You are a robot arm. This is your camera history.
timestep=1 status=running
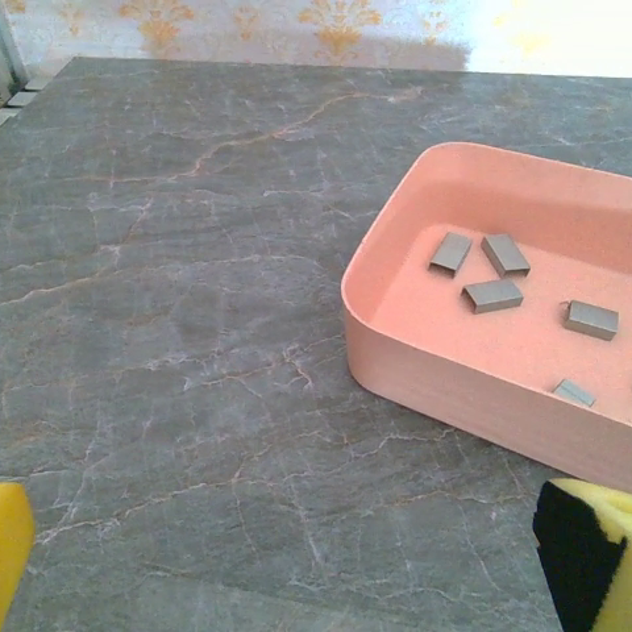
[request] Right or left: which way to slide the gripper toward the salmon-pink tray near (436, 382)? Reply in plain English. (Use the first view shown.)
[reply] Relative to the end effector, the salmon-pink tray near (436, 382) falls on the right.
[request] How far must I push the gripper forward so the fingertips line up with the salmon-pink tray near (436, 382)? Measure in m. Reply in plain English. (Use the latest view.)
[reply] The approach-axis offset between the TCP and the salmon-pink tray near (436, 382) is 0.076 meters.
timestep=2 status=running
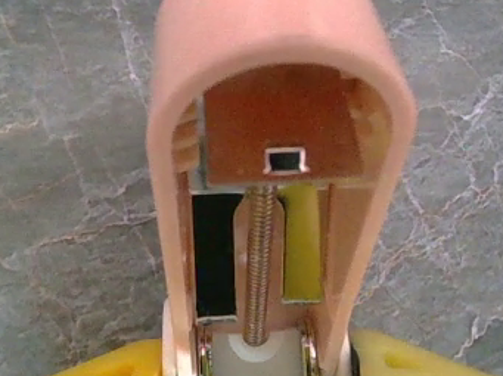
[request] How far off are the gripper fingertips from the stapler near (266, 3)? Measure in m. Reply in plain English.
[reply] Right now, the stapler near (266, 3) is 0.063 meters from the gripper tips.
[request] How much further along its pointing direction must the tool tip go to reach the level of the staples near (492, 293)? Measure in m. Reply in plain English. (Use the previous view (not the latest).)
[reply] The axial distance from the jaws to the staples near (492, 293) is 0.142 meters.
